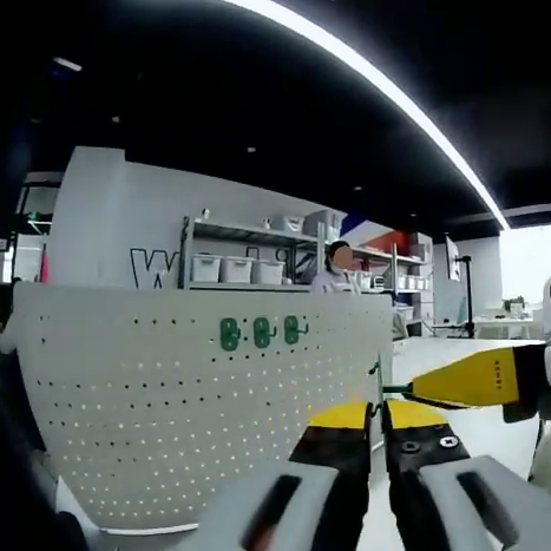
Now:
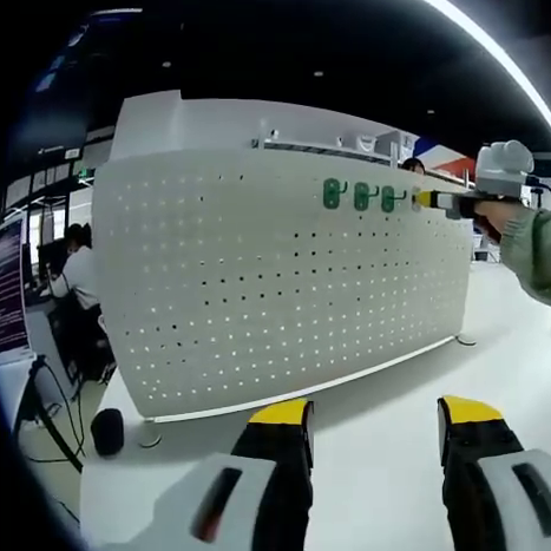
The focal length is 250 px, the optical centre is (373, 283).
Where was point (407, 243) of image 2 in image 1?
[318, 370]
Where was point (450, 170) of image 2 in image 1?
[377, 246]
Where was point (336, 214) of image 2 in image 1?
[237, 354]
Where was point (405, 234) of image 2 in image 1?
[314, 361]
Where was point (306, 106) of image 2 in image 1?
[238, 183]
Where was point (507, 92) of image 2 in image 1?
[433, 161]
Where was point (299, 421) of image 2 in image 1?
on the gripper
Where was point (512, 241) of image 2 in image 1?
moved
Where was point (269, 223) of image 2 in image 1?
[171, 370]
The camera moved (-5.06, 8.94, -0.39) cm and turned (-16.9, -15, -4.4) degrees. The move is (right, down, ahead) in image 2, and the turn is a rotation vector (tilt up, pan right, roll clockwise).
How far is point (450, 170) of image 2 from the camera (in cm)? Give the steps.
Match in image 1: (377, 246)
Lens distortion: too large to triangulate
Estimated depth: about 418.4 cm
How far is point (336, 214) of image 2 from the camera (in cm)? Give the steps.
Match in image 1: (237, 354)
Lens distortion: too large to triangulate
Estimated depth: about 34.6 cm
